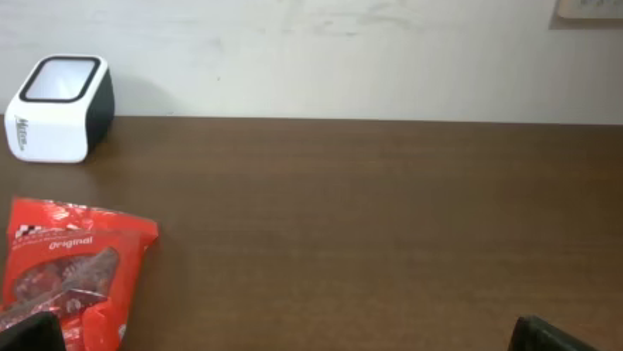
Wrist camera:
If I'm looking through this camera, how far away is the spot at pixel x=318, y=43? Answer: 23.1 inches
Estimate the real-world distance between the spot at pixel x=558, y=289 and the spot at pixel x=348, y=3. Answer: 15.2 inches
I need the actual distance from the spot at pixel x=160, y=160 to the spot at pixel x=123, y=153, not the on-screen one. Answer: 1.9 inches
